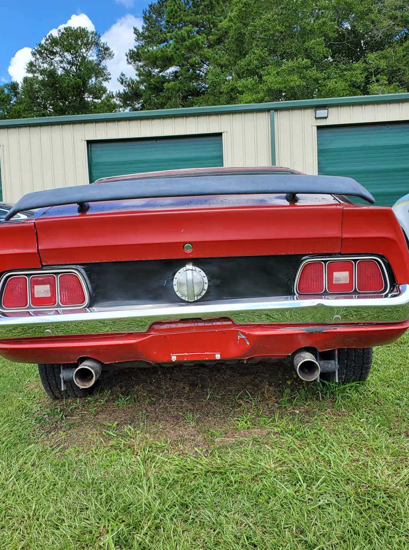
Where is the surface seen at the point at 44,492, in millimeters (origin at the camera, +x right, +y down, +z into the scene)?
(-639, 863, 1639)

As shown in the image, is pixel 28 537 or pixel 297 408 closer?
pixel 28 537

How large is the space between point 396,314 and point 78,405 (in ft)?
5.73

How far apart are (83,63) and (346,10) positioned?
2092cm

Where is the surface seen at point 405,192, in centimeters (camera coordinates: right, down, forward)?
(498, -205, 1015)

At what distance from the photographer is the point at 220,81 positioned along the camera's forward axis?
2579 cm

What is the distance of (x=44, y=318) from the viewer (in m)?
1.68

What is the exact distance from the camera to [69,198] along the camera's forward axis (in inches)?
65.3

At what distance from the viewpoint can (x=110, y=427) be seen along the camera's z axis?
211cm

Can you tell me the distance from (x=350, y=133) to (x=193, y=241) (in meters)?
9.40

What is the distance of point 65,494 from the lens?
162 centimetres

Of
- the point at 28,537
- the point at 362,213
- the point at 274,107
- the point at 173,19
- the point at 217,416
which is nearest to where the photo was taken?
the point at 28,537

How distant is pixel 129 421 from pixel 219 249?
1.10 metres

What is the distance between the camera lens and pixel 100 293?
1778 millimetres

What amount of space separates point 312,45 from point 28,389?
2644 cm

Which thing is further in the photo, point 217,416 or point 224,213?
point 217,416

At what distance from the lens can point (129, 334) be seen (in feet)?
5.66

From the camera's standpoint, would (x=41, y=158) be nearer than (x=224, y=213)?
No

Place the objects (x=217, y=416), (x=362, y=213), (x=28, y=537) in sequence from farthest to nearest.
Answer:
(x=217, y=416)
(x=362, y=213)
(x=28, y=537)

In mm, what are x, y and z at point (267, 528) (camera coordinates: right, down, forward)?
(211, 861, 1434)

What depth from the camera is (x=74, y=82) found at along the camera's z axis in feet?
103

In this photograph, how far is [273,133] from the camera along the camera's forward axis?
958 centimetres

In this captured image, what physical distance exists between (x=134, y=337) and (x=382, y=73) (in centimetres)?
2846
